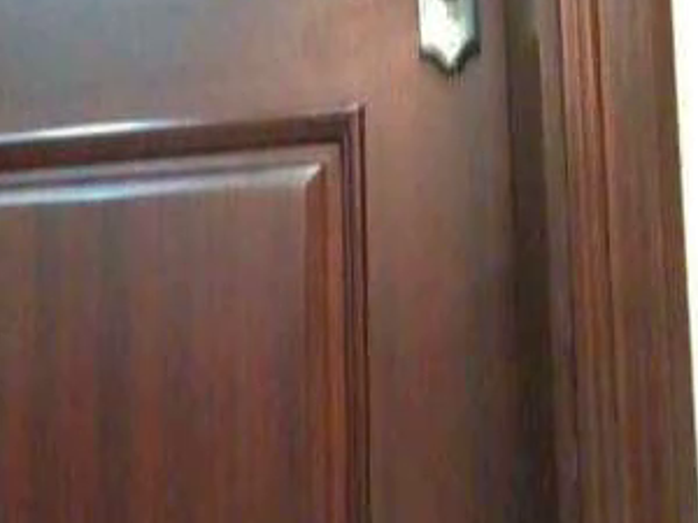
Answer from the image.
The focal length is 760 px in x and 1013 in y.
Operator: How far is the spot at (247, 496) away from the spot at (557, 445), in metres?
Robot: 0.243m
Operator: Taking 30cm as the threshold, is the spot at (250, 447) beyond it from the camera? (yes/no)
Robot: Yes
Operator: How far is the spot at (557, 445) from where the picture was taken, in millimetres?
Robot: 540mm
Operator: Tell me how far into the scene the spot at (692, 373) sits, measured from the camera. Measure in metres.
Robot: 0.515m
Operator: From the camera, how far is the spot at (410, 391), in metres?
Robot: 0.627m
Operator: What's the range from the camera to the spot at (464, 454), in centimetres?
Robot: 61.9cm
